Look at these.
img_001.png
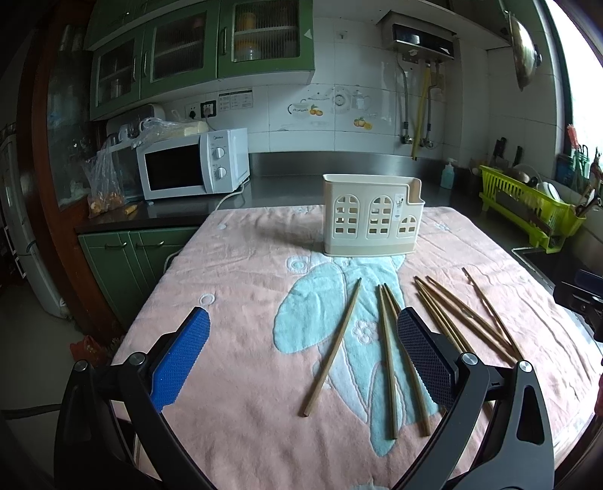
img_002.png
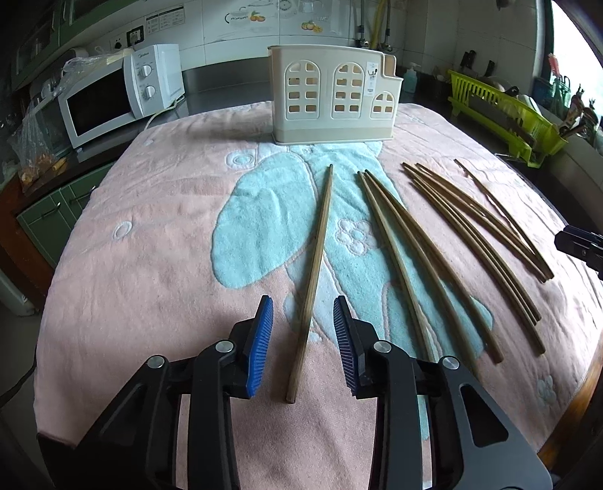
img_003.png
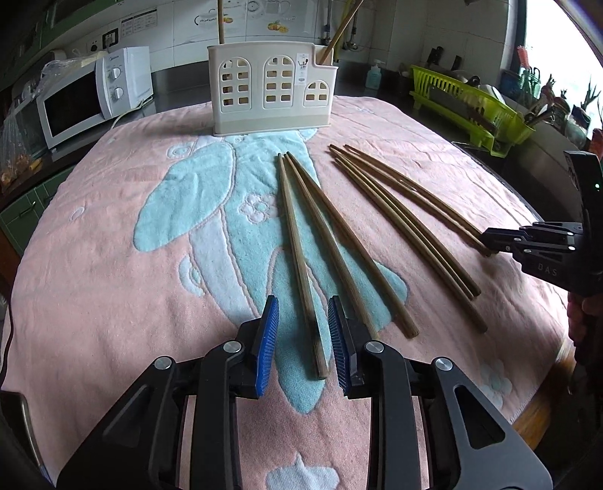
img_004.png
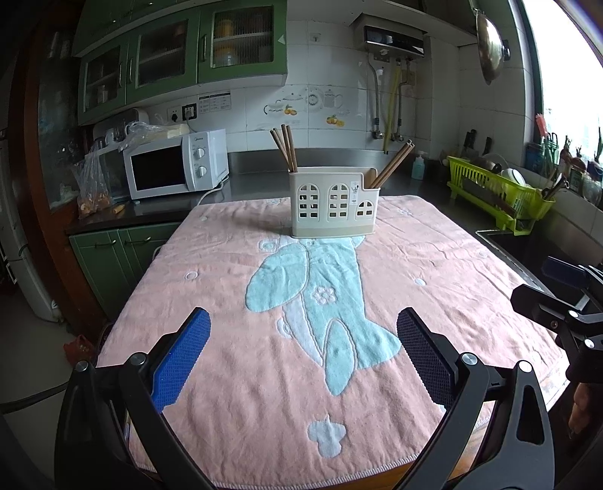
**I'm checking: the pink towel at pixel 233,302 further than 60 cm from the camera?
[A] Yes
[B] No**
B

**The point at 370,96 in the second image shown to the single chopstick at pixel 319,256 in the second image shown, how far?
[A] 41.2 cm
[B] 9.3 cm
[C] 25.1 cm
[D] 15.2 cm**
C

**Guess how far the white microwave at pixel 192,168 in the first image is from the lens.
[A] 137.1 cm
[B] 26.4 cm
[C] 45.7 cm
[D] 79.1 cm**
D

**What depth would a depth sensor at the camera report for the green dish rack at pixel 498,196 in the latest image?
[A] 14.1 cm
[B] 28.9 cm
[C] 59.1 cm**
C

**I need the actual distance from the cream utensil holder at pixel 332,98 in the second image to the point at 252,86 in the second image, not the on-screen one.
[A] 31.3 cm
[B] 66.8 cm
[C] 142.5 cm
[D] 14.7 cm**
B

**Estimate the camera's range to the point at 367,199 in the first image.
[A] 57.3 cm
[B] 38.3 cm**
B

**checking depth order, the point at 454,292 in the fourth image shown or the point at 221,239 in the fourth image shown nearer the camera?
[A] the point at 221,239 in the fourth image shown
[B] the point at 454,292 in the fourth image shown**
B

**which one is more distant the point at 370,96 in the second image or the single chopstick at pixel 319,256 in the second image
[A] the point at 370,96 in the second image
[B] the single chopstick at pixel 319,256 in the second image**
A

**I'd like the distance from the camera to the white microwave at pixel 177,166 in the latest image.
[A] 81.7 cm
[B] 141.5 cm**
A

